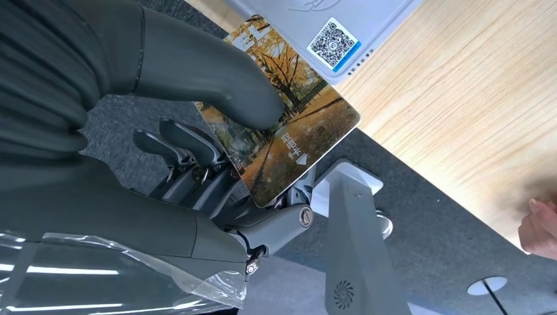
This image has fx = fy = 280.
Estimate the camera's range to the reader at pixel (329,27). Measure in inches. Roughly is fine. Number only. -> 6
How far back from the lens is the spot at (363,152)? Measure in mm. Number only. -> 1213
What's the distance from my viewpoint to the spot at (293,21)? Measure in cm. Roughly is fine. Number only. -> 16
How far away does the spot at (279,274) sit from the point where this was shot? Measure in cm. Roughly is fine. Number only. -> 170
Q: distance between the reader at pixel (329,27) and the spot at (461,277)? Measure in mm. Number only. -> 2506
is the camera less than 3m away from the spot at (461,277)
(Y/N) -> Y
